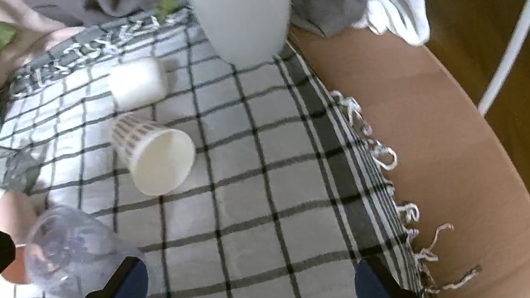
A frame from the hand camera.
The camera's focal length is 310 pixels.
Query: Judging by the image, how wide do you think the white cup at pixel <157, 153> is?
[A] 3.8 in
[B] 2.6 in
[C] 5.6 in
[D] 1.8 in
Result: B
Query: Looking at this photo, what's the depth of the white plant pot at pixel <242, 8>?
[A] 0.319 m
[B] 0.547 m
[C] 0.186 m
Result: A
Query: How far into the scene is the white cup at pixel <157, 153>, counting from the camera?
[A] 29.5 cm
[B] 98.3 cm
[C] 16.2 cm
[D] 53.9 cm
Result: A
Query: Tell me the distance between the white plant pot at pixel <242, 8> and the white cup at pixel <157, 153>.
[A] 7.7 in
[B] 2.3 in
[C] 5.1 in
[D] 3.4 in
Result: A
